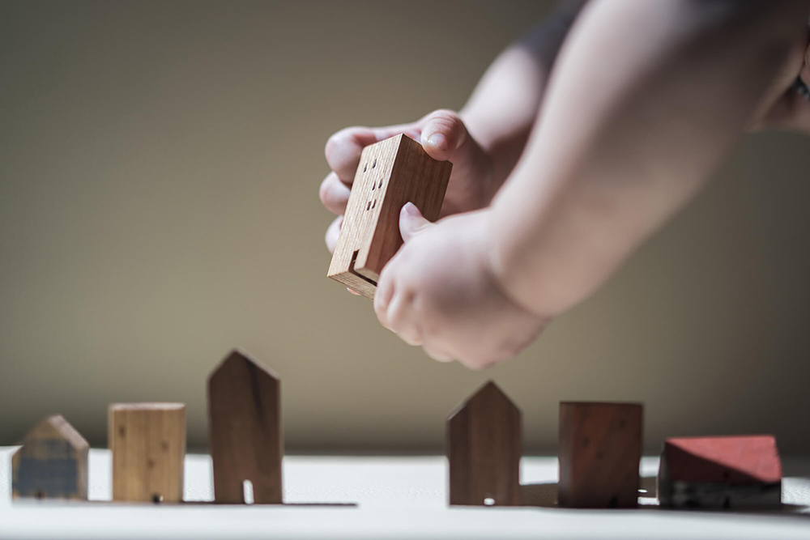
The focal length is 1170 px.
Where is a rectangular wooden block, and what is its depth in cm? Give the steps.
Position in the image: (382, 208)
Endpoints: (343, 284), (418, 143)
Apparent size = √((418 - 343)² + (284 - 143)²) = 160 px
Actual size ≈ 5.2 cm
Depth = focal length · actual size / apparent size = 1170 · 5.2 / 160 = 38.0 cm
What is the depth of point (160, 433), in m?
0.374
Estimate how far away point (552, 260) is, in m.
0.320
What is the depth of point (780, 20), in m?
0.303
